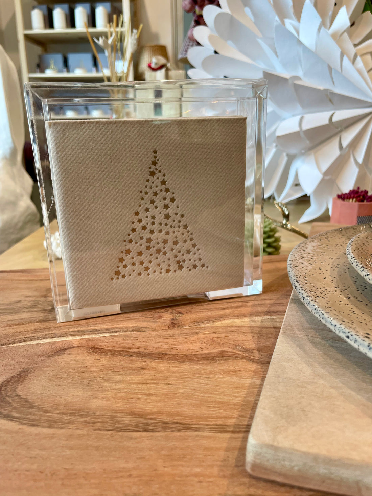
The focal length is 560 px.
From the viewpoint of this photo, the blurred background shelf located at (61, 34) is 390.1 centimeters away.
